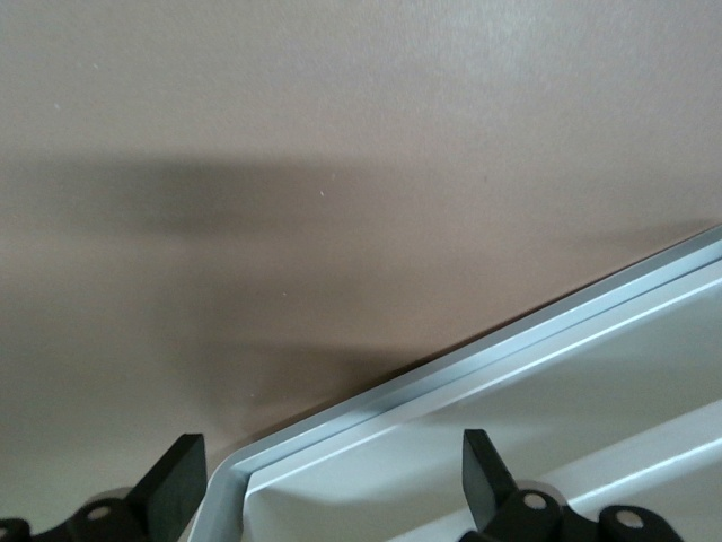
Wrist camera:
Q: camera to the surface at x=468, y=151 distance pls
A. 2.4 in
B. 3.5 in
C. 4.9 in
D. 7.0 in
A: D
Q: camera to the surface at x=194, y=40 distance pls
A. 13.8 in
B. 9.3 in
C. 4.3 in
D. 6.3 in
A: D
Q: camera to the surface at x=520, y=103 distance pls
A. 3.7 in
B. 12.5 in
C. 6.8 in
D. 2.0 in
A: C
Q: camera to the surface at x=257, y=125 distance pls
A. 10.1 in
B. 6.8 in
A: B
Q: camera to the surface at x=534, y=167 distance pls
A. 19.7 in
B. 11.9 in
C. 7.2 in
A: C
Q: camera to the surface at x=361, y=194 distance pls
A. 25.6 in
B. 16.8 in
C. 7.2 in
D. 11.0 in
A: C
